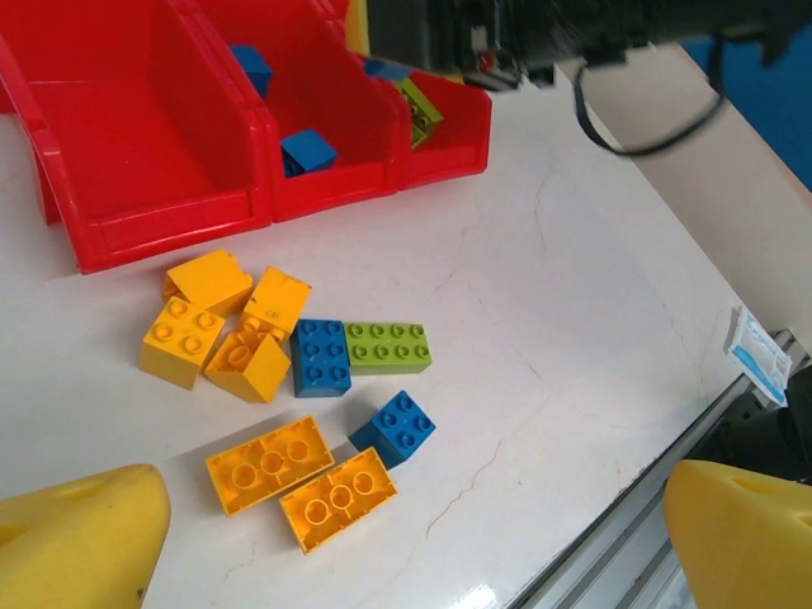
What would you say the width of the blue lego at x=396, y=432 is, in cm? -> 3.6 centimeters
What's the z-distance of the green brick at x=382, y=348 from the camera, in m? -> 0.340 meters
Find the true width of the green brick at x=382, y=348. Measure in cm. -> 3.5 centimeters
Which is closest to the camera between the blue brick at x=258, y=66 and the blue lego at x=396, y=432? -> the blue lego
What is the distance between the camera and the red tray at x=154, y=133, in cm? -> 36.4 centimeters
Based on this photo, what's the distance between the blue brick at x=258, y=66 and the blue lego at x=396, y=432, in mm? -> 315 millimeters
